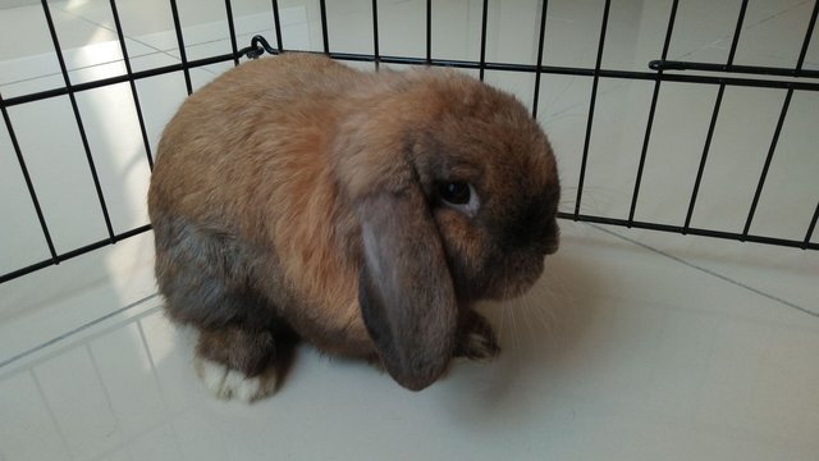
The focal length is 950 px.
Tell me how far into the scene the rabbit at pixel (348, 218) sits, measured from the camera. 58.3 centimetres
Tell me how far into the scene the spot at (256, 150) sits, measured from the camera. 62.8 centimetres
Tell me how far into the scene the spot at (622, 273) sits, measured from the camera. 80.5 centimetres
